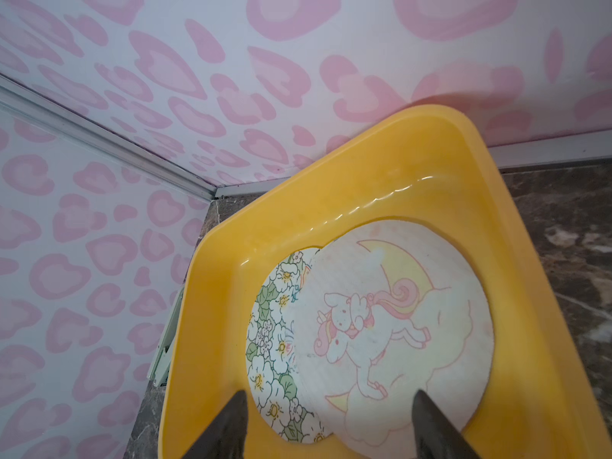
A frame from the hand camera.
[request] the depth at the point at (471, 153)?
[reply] Around 146 mm.
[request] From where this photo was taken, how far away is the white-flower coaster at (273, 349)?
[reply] Maybe 294 mm.
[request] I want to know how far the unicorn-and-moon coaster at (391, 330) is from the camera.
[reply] The unicorn-and-moon coaster at (391, 330) sits about 205 mm away.
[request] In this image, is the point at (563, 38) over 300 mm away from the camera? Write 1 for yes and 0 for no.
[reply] 0
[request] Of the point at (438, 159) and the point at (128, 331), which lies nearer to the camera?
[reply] The point at (438, 159) is nearer.
